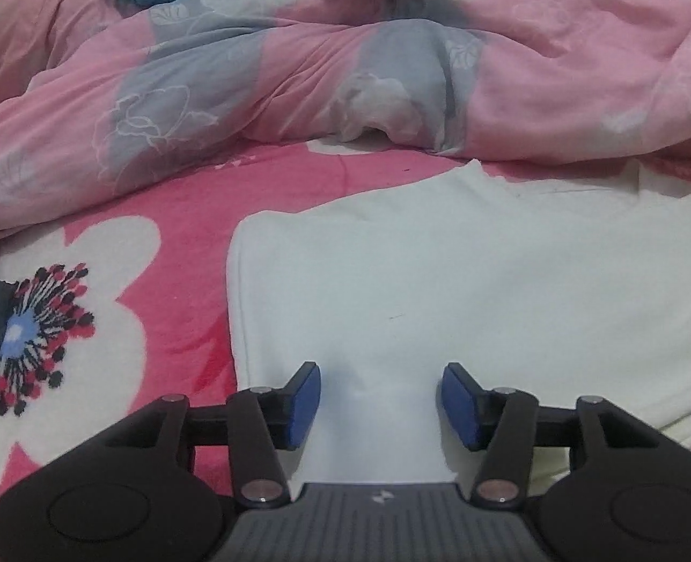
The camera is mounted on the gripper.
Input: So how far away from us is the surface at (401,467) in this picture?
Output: It's roughly 0.128 m from the lens.
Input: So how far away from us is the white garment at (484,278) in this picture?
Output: It's roughly 0.197 m from the lens.
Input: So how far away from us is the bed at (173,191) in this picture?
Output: It's roughly 0.314 m from the lens.
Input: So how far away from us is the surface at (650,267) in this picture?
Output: It's roughly 0.198 m from the lens.
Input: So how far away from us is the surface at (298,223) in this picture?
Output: It's roughly 0.245 m from the lens.
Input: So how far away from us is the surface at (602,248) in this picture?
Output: It's roughly 0.216 m from the lens.
